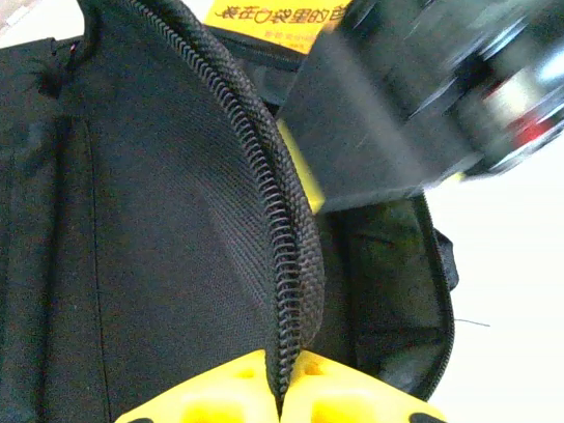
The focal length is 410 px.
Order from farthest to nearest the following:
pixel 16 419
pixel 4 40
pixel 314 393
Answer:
pixel 4 40 > pixel 16 419 > pixel 314 393

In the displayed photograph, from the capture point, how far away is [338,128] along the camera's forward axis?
126mm

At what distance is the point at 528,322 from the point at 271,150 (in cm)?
21.5

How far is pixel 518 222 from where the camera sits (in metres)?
0.257

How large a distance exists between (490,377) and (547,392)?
0.029m

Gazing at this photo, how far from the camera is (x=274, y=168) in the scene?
0.308 ft

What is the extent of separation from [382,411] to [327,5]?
329mm

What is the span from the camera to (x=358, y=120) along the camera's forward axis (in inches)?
4.78

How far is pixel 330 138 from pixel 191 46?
0.049 metres

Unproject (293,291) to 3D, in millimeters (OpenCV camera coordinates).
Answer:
(2, 17, 85)

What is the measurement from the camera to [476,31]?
0.327 feet

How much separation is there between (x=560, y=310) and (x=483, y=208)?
7.2 cm

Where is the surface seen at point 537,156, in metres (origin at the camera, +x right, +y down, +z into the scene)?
(0.170, -0.037, 0.272)

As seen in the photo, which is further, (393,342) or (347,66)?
(393,342)

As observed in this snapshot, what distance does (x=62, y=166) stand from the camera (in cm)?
24.8

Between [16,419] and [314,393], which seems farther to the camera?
[16,419]

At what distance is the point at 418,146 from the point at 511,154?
2.8 cm

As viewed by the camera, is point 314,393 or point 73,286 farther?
point 73,286

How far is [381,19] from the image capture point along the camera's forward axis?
118mm

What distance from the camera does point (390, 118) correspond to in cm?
11.8

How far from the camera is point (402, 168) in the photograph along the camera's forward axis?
0.116 meters

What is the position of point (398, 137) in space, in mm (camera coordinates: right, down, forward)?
(33, -21, 117)

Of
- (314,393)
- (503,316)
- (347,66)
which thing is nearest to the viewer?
(314,393)
